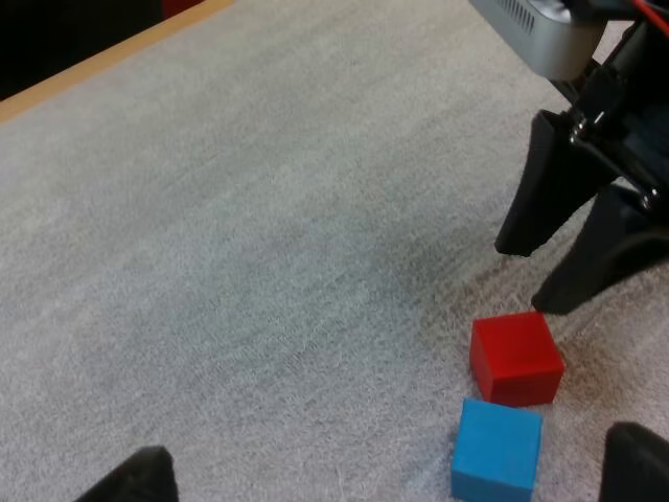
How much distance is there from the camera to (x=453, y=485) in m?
0.307

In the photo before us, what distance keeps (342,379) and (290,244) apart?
0.115 metres

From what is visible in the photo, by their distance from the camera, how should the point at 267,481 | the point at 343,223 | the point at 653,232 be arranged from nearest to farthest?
the point at 653,232, the point at 267,481, the point at 343,223

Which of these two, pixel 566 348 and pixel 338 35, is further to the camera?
pixel 338 35

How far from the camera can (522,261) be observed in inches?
16.60

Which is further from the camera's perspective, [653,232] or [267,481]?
[267,481]

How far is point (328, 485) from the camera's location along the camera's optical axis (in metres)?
0.334

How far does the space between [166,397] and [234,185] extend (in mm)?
186

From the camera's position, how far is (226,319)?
1.343 feet

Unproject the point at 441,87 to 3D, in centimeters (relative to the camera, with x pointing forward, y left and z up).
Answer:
(57.0, -8.4, 15.6)

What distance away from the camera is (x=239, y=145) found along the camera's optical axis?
53.3 cm

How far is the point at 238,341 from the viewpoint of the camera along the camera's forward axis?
0.397 meters

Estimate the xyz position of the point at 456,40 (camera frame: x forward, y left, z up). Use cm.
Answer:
(61.5, -10.4, 21.3)

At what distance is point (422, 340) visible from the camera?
400 millimetres

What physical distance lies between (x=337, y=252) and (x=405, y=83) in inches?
8.73

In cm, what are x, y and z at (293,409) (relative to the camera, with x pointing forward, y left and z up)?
(36.5, 3.1, -8.4)

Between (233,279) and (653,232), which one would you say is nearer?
(653,232)

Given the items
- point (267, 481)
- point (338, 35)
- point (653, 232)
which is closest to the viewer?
point (653, 232)

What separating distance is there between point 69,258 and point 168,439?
0.166m

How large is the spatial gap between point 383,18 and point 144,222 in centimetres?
35.5

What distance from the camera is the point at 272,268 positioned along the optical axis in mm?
436

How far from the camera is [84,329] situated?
0.408 metres
